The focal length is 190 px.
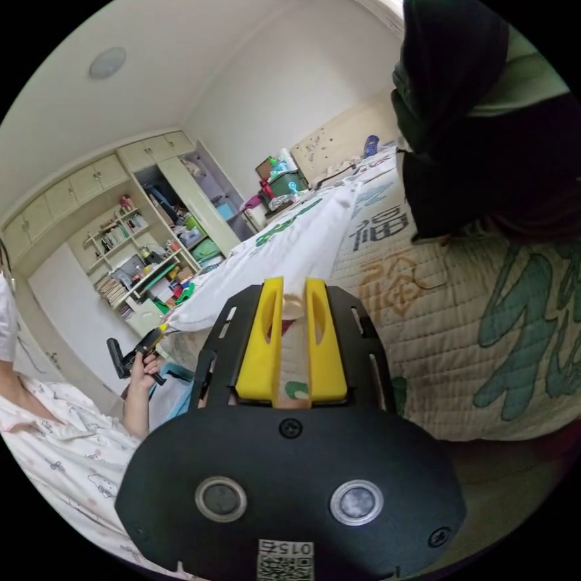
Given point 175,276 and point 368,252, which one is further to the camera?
point 175,276

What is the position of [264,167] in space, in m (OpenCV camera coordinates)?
(-0.692, -3.277, 4.410)

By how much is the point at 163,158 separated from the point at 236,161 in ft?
7.390

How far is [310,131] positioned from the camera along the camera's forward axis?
3.434m

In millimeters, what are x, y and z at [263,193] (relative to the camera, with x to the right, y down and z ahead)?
(-669, -2387, 4263)

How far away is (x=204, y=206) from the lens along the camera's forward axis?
4.832 metres

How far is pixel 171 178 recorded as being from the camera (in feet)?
13.607

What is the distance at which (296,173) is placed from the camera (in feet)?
13.428

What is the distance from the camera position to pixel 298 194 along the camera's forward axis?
11.786 ft

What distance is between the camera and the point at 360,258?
1.160 feet

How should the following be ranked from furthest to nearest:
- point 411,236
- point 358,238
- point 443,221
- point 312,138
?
point 312,138, point 358,238, point 411,236, point 443,221

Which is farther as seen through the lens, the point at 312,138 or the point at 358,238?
the point at 312,138

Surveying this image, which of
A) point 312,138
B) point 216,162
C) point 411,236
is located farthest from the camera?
point 216,162

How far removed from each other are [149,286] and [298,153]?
189.75 inches

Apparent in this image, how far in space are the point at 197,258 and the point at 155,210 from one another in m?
1.753

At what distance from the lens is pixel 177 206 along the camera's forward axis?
4578mm

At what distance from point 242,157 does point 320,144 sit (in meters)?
2.304

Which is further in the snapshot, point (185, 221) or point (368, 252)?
point (185, 221)

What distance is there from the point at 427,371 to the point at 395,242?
22.6cm

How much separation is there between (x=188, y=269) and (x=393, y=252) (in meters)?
5.048

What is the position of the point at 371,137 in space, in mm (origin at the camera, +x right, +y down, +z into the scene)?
(1661, -3095, 2863)

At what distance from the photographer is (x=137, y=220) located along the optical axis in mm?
4093

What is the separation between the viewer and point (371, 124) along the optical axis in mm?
2751
